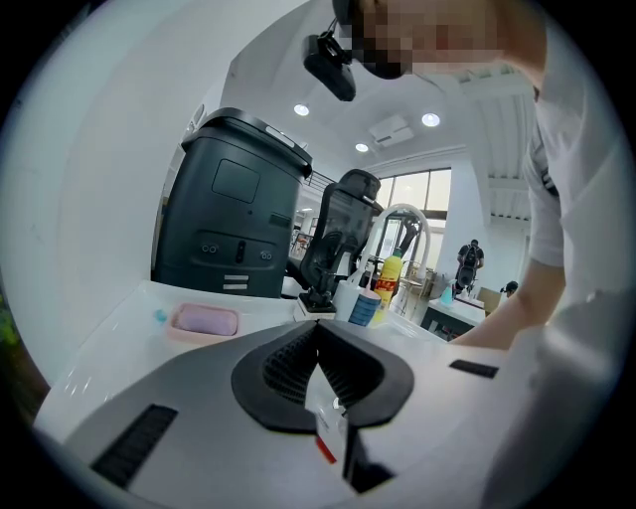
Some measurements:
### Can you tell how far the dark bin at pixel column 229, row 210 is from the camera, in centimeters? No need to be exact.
46 centimeters

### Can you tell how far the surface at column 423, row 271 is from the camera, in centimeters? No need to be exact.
38 centimeters

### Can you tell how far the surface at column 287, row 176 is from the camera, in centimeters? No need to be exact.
59 centimeters

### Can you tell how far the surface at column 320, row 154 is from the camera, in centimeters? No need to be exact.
540 centimeters

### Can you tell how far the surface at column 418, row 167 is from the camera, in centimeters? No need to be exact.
416 centimeters

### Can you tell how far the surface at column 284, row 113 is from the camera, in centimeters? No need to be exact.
401 centimeters

